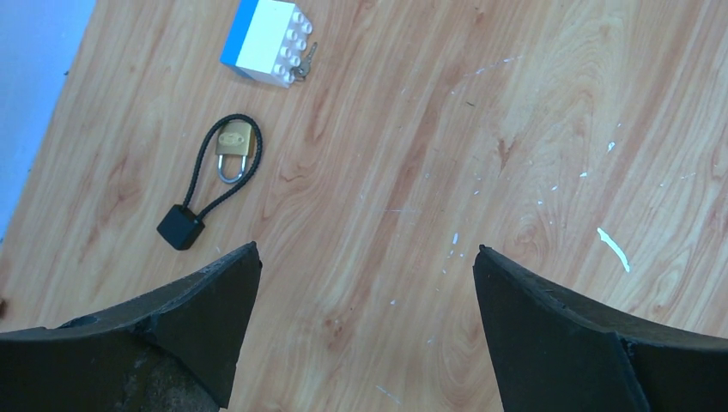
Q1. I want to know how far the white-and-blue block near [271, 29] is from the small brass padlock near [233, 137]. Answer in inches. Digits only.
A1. 4.0

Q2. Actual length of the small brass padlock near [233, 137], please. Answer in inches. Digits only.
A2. 2.3

